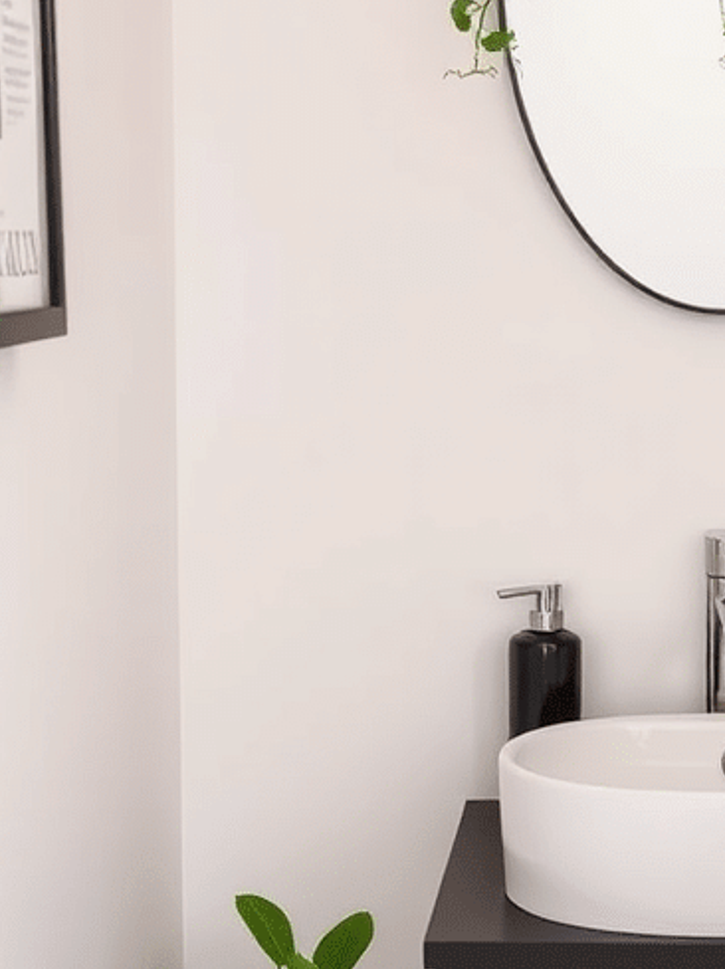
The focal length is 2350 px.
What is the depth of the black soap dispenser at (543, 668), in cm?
221.7
